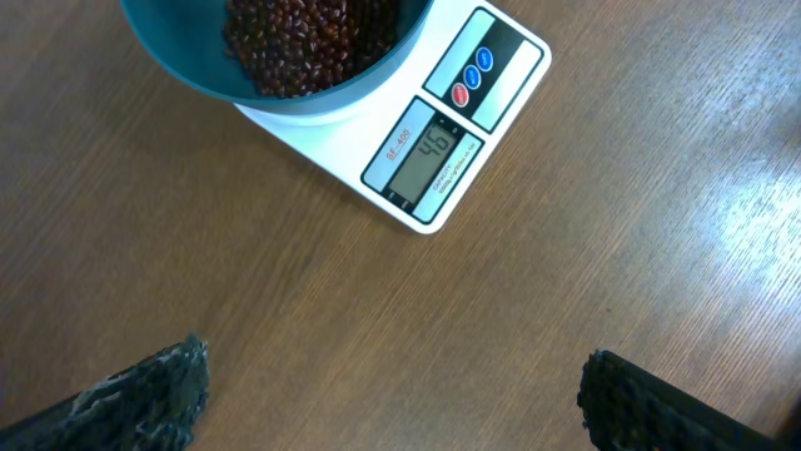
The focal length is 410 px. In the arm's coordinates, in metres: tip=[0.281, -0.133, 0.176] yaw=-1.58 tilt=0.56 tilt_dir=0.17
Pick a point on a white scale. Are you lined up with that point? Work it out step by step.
White scale: at (407, 143)
Spot straight below the gripper: (429, 300)
Error right in the picture ~ -0.014 m
Error up in the picture ~ 0.103 m
Picture right, in the arm's axes = (cos(yaw), sin(yaw)) = (cos(-1.58), sin(-1.58)) = (-0.009, -1.000)
Picture up, in the arm's axes = (-sin(yaw), cos(yaw)) = (1.000, -0.009)
Move = error right * picture right + error up * picture up = -0.014 * (-0.009, -1.000) + 0.103 * (1.000, -0.009) = (0.103, 0.013) m
Goal = tip + move = (0.281, -0.133) + (0.103, 0.013) = (0.384, -0.120) m
Distance to move = sqrt(0.103**2 + 0.013**2) = 0.104 m
Lined up (within 0.02 m)? 0.104 >= 0.02, so no
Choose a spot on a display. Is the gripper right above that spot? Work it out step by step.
Display: at (438, 142)
Spot straight below the gripper: (429, 300)
Error right in the picture ~ 0.007 m
Error up in the picture ~ 0.104 m
Picture right, in the arm's axes = (cos(yaw), sin(yaw)) = (cos(-1.58), sin(-1.58)) = (-0.009, -1.000)
Picture up, in the arm's axes = (-sin(yaw), cos(yaw)) = (1.000, -0.009)
Move = error right * picture right + error up * picture up = 0.007 * (-0.009, -1.000) + 0.104 * (1.000, -0.009) = (0.104, -0.008) m
Goal = tip + move = (0.281, -0.133) + (0.104, -0.008) = (0.385, -0.141) m
Distance to move = sqrt(0.104**2 + (-0.008)**2) = 0.104 m
Lined up (within 0.02 m)? 0.104 >= 0.02, so no
